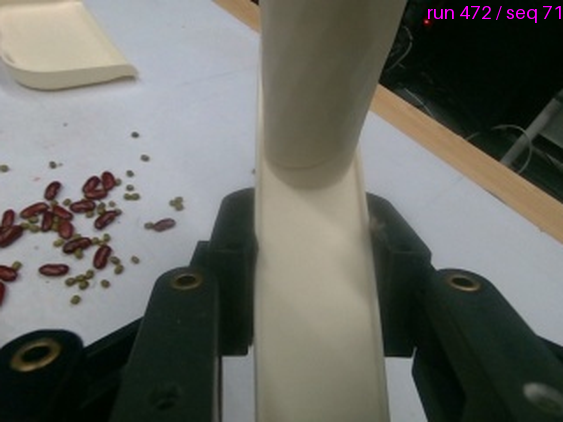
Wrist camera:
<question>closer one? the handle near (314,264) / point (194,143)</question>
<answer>the handle near (314,264)</answer>
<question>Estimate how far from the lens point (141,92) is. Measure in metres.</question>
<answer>0.351 meters</answer>
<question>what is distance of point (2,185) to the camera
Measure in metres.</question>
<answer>0.248 meters</answer>
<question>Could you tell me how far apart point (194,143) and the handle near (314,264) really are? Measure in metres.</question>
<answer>0.256 meters</answer>
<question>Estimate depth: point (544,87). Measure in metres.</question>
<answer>1.389 meters</answer>
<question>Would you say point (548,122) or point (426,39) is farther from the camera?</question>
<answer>point (426,39)</answer>
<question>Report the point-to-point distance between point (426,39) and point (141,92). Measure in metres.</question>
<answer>1.759 meters</answer>
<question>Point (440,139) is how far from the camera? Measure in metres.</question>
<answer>0.442 meters</answer>
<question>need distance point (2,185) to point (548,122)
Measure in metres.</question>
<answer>1.669 meters</answer>
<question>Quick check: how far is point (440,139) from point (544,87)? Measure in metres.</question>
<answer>1.270 meters</answer>
